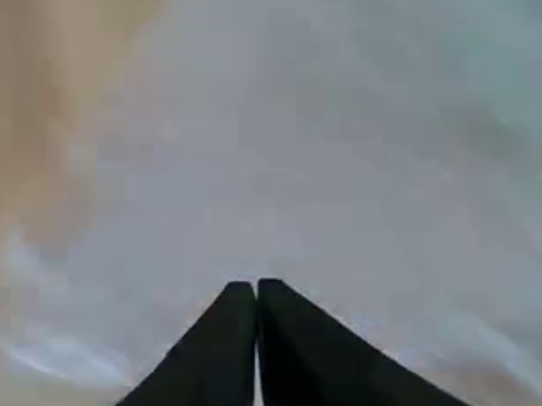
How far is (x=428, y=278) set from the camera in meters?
0.199

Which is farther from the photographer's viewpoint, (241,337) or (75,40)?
(75,40)

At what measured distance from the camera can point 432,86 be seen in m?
0.204

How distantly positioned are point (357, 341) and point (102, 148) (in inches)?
6.27

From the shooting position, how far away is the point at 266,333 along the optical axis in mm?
88

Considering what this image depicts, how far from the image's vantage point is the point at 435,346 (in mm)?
197

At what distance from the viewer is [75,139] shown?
215 mm

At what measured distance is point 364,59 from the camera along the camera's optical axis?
0.207 metres

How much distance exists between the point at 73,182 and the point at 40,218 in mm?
19

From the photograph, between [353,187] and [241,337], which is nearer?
[241,337]

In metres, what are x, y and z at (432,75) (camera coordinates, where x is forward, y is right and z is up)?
(0.204, 0.054, 0.043)

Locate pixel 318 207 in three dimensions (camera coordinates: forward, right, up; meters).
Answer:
(0.204, 0.016, -0.002)

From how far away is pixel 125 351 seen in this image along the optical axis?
8.12 inches

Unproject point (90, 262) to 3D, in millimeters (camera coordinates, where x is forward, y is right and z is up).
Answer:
(210, -68, -22)

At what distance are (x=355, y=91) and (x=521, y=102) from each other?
5.4 cm

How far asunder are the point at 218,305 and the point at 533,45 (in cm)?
16.2

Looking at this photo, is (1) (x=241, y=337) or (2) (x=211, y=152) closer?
(1) (x=241, y=337)

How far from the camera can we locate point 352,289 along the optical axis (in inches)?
7.90

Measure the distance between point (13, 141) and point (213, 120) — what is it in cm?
8.0

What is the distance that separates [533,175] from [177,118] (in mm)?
123

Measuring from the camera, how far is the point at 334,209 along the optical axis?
0.204m
